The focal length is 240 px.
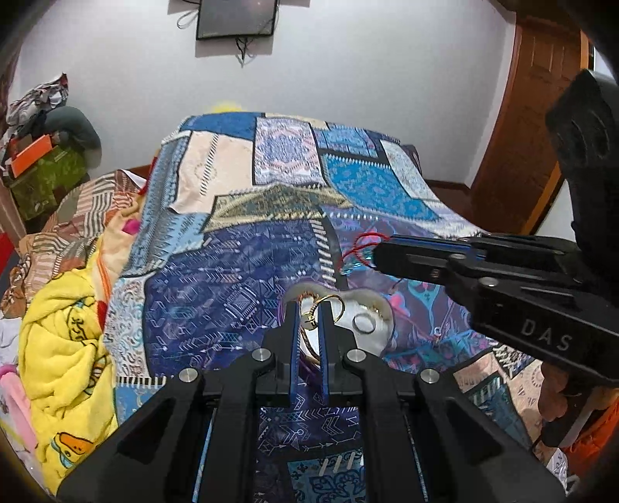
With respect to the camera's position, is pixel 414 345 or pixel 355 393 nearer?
pixel 355 393

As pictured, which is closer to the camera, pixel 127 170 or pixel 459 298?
pixel 459 298

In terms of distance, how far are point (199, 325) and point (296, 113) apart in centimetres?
137.2

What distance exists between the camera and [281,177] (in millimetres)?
513

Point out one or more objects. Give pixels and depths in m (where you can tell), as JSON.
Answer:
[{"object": "gold ring", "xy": [343, 308]}, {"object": "white heart dish", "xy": [371, 309], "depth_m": 0.215}]

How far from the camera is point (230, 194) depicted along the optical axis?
0.439 meters

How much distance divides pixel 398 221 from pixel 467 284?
0.306 meters

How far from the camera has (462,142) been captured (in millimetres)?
1608

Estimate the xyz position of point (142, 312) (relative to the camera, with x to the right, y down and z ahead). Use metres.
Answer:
(-0.173, 0.064, 0.194)

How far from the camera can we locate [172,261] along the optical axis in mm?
233

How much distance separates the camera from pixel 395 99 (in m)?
1.274

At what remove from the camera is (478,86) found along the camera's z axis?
122.1 cm

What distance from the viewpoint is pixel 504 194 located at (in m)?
1.477

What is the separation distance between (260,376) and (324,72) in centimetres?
147.1

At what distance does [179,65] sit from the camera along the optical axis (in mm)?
845

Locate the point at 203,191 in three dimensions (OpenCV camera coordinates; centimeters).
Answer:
(-21.4, -11.7, 43.5)

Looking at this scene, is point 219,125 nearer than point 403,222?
No

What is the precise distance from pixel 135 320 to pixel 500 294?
284 millimetres
